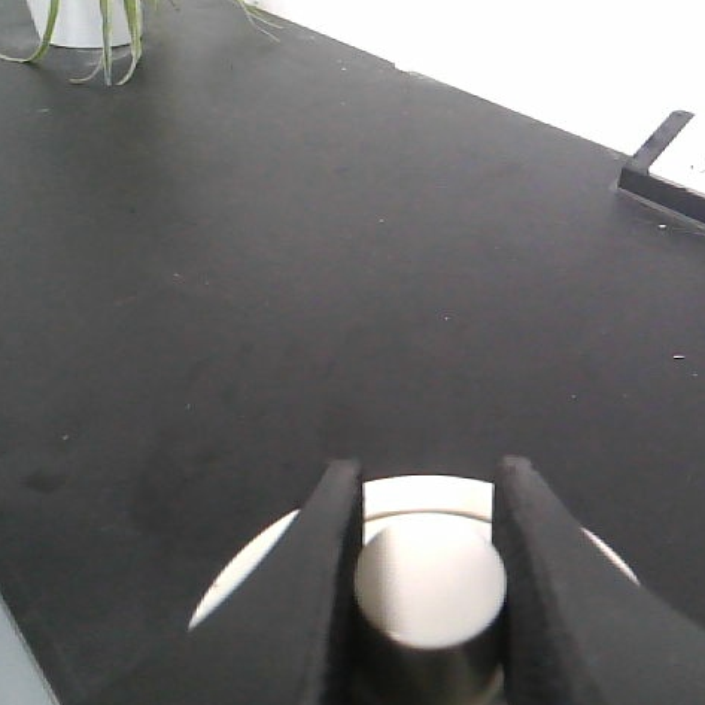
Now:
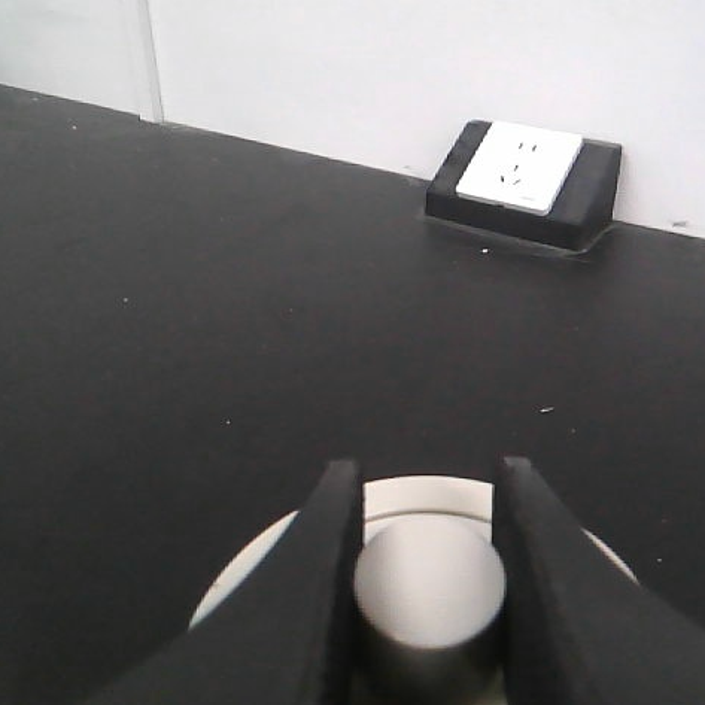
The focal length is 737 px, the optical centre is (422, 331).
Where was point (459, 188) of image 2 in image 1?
[652, 169]
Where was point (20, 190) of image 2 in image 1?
[304, 119]
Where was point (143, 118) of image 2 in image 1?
[397, 66]
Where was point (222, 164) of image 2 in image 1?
[456, 117]
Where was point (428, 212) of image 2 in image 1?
[620, 185]
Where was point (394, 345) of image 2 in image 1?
[572, 288]
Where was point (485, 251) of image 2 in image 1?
[662, 226]
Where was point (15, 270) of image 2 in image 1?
[305, 184]
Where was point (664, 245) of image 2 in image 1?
out of view
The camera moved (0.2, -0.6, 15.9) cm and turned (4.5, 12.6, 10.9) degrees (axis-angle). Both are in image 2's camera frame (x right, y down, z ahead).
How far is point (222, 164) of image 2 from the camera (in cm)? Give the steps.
Same point in image 1: (456, 117)
Lens distortion: small
Without the rotation = (456, 117) rotated by (-4.5, -12.6, -10.9) degrees = (258, 188)
Disparity in x = 258 − 222 = 36 px
Pixels from centre = 258 − 422 = -164 px
Depth = (focal length × move right − pixels from centre × move ahead) ÷ disparity = (737 × 0.2 − (-164) × 15.9) ÷ 36 = (147.4 − (-2607.6)) ÷ 36 = 2755 ÷ 36 = 76.5 cm
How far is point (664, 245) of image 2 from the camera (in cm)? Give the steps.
Same point in image 1: out of view, so can't triangulate
Depth by eye ≈ 61.9 cm
